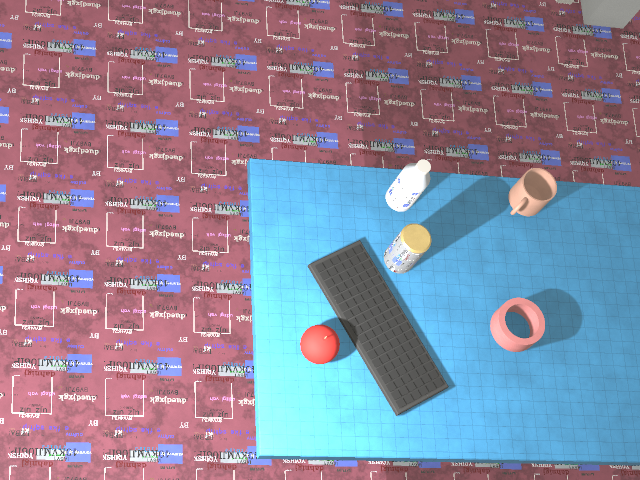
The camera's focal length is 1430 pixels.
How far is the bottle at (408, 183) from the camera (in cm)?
295.9
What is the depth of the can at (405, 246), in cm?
295.2
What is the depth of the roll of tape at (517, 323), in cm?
307.2
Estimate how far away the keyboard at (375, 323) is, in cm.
294.3
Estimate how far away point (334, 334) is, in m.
2.844
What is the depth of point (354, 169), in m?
3.079
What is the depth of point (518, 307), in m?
3.022
